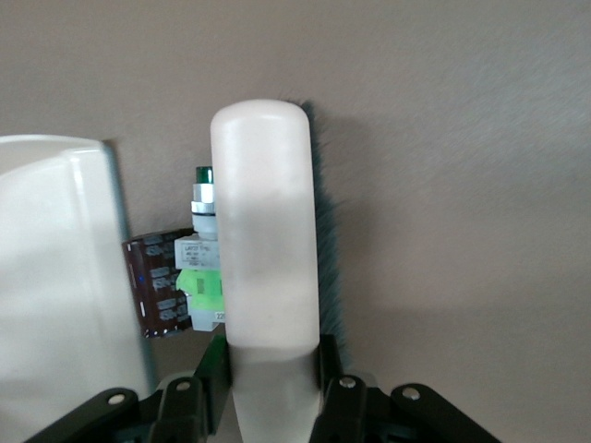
- depth at the beige brush at (267, 230) (cm): 13.4
- depth at the dark block at (154, 286) (cm): 18.1
- depth at the surface at (11, 295) (cm): 21.6
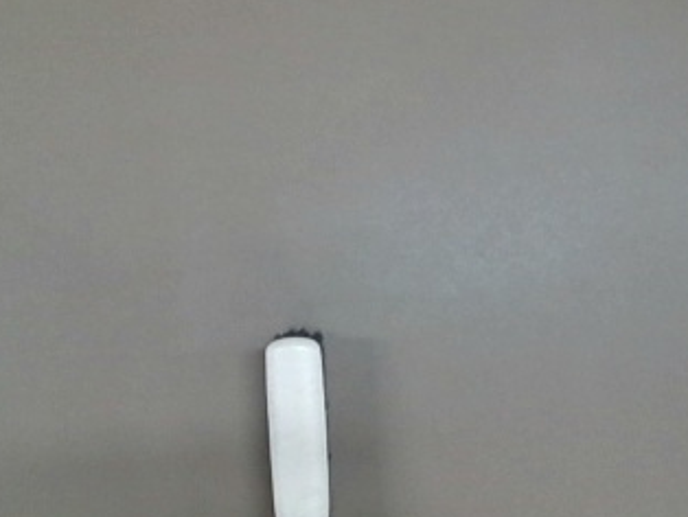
- depth at the surface at (614, 478) (cm): 60.6
- depth at the surface at (307, 472) (cm): 57.4
- depth at the surface at (213, 259) (cm): 62.8
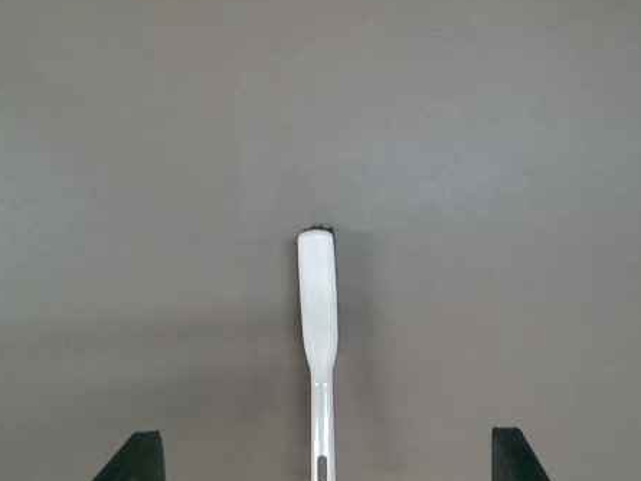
- depth at the brush at (319, 349) (cm): 60.3
- depth at the surface at (23, 383) (cm): 67.3
- depth at the surface at (219, 405) (cm): 65.7
